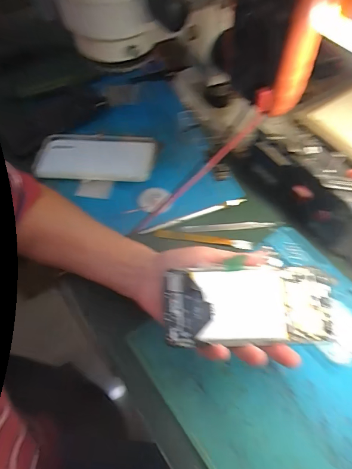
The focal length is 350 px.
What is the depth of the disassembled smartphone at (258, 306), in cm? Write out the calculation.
Opposite edges: (164, 309), (331, 303)
Physical size parallel to the image plane ≈ 15.5 cm
Size in pixels = √((331 − 164)² + (309 − 303)²) = 167 px
Depth = focal length × physical size ÷ size in pixels = 350 × 15.5 ÷ 167 = 32.5 cm
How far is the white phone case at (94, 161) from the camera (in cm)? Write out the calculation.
Opposite edges: (36, 155), (154, 160)
Physical size parallel to the image plane ≈ 17.2 cm
Size in pixels = √((154 − 36)² + (160 − 155)²) = 118 px
Depth = focal length × physical size ÷ size in pixels = 350 × 17.2 ÷ 118 = 51.0 cm
